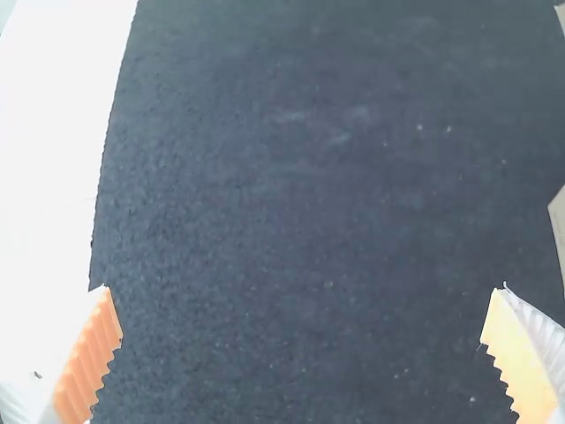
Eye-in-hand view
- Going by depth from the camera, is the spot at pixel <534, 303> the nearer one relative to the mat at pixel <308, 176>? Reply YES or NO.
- YES
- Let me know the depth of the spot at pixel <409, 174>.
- Estimated at 391 mm.
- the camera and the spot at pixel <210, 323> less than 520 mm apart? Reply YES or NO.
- YES
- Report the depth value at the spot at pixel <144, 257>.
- 380 mm or so.
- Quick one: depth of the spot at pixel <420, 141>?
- 402 mm or so.
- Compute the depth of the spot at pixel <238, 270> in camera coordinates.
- Close to 370 mm.
